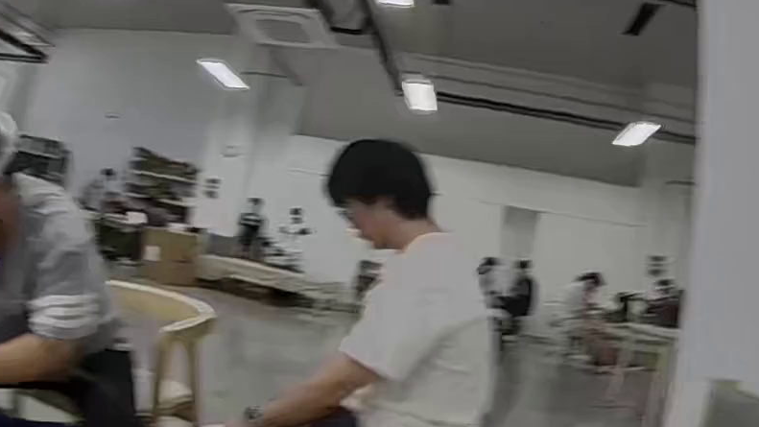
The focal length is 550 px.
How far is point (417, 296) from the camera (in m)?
1.060
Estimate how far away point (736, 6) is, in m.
1.184
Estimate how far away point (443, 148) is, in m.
8.983
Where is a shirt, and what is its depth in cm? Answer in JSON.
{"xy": [420, 333], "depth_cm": 103.2}
